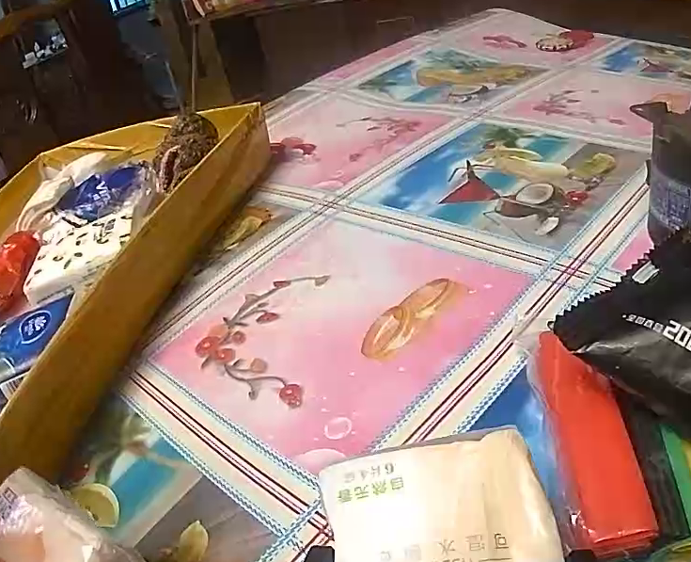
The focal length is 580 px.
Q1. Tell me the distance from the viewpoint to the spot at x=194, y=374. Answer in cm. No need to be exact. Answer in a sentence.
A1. The estimated depth of the spot at x=194, y=374 from the camera is 24 centimetres.

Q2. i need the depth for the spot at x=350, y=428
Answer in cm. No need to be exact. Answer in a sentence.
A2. Along the camera's viewing axis, the spot at x=350, y=428 is 20 centimetres out.

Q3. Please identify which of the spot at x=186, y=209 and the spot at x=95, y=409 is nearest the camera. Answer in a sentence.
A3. Of the spot at x=186, y=209 and the spot at x=95, y=409, nearest the camera position is the spot at x=95, y=409.

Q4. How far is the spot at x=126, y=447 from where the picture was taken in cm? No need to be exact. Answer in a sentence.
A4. From where the picture was taken, the spot at x=126, y=447 is about 22 centimetres away.

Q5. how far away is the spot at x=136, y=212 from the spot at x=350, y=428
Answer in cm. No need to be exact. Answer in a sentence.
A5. Going straight from the spot at x=350, y=428 to the spot at x=136, y=212 covers 22 centimetres.

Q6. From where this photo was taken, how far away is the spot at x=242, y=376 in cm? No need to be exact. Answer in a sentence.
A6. Along the camera's viewing axis, the spot at x=242, y=376 is 23 centimetres out.

